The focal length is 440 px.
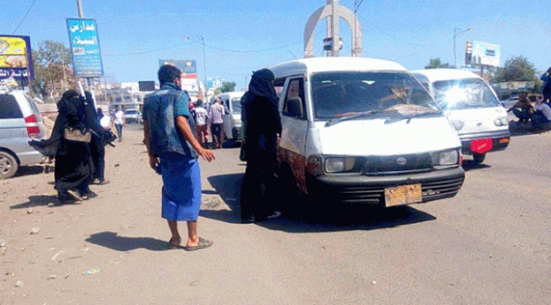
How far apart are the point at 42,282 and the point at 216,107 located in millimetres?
11318

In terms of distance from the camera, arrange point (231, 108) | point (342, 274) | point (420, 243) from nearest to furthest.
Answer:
point (342, 274) < point (420, 243) < point (231, 108)

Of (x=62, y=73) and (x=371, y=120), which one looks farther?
(x=62, y=73)

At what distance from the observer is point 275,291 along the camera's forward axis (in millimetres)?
3490

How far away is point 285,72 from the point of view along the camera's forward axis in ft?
22.2

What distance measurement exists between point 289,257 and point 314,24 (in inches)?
935

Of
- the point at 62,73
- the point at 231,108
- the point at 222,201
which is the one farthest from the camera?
the point at 62,73

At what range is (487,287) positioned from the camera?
340 cm

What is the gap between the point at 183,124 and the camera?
411cm

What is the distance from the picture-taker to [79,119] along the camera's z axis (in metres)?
6.44

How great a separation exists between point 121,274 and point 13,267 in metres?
1.15

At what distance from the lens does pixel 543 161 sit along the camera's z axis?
8977 millimetres

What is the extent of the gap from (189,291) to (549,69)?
49.8 feet

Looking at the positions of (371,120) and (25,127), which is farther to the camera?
(25,127)

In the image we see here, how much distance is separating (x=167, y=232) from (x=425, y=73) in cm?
729

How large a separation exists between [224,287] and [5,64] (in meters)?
30.7

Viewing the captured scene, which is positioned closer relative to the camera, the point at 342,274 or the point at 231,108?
the point at 342,274

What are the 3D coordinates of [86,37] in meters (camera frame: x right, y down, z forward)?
(-9.09, -5.52, 21.03)

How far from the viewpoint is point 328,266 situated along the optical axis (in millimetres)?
3955

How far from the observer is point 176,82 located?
436cm

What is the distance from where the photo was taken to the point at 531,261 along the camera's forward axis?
12.7ft

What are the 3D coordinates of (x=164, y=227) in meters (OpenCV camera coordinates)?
(-1.35, 0.91, 5.31)

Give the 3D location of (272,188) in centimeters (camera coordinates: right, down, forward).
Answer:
(-4, 45, 543)
